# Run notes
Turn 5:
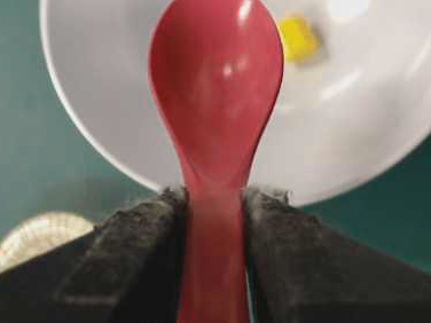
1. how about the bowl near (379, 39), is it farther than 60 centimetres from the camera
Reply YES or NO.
NO.
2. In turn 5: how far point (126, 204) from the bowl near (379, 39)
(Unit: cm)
Approximately 12.5 centimetres.
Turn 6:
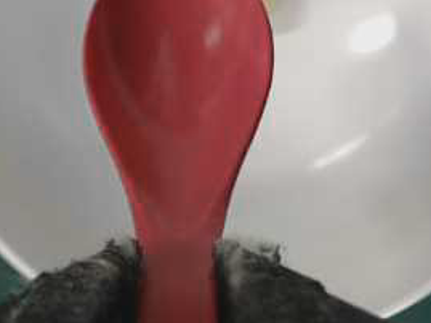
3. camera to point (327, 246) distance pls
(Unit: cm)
Approximately 24.8 centimetres.
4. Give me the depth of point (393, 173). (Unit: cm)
Approximately 25.1 centimetres.
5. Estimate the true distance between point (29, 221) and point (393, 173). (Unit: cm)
Approximately 8.7 centimetres.
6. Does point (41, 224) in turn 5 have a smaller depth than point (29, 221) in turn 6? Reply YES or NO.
NO.
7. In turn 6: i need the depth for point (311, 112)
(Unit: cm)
Approximately 27.7 centimetres.
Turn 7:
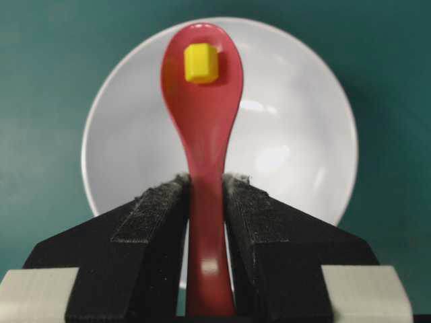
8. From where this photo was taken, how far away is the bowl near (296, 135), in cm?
Approximately 28.4 centimetres.
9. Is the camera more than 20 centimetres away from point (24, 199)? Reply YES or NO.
YES.
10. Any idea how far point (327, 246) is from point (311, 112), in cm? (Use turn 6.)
Approximately 4.5 centimetres.
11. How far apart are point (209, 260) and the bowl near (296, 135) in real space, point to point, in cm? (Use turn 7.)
Approximately 15.6 centimetres.
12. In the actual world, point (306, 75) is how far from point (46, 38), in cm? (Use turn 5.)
Approximately 10.5 centimetres.
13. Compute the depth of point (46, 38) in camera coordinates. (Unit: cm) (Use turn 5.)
Approximately 26.4 centimetres.
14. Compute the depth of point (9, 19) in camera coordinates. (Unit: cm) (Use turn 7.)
Approximately 34.7 centimetres.
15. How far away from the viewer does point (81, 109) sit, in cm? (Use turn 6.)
Approximately 27.0 centimetres.
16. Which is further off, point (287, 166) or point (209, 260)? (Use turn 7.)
Point (287, 166).
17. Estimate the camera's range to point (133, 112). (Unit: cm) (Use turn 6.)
Approximately 17.5 centimetres.
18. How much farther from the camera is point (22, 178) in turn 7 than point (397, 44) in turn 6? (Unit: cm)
6.2 centimetres.
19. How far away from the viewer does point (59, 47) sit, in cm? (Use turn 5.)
Approximately 26.7 centimetres.
